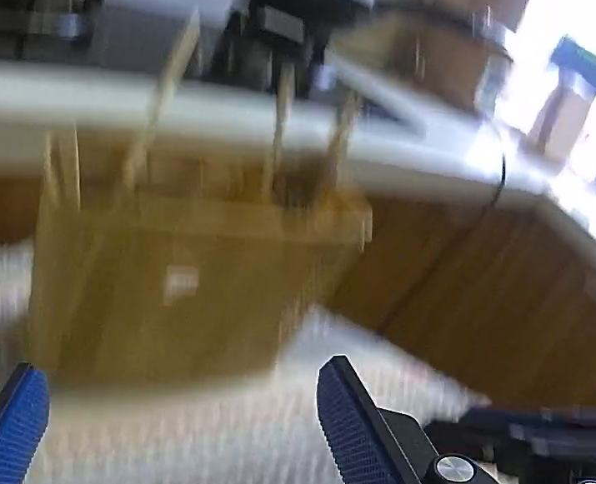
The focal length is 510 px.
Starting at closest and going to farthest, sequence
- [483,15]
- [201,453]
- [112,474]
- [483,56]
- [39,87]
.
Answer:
[112,474] → [201,453] → [39,87] → [483,56] → [483,15]

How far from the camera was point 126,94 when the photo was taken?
419 millimetres

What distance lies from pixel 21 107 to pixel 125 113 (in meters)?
0.09

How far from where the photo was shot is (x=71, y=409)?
27.7 centimetres

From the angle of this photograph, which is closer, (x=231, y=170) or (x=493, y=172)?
(x=231, y=170)

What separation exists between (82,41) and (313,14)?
34.7 centimetres

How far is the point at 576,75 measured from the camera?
1462 mm

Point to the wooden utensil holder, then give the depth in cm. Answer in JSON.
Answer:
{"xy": [186, 282], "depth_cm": 26.7}

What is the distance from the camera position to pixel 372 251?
0.78 m

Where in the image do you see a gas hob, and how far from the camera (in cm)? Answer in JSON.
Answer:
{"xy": [11, 16], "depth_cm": 46.7}

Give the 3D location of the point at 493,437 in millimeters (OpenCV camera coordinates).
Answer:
(89, 83, 201)

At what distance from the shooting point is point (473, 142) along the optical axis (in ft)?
3.17

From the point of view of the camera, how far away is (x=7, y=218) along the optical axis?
0.39 meters

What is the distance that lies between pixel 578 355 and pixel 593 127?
854 millimetres

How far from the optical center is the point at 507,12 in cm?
135.1

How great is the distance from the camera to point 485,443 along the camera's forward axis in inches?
8.01

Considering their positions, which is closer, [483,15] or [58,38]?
[58,38]

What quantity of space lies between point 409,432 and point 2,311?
0.31 meters

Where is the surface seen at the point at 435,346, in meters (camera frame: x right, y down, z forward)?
(0.342, 0.250, 1.206)
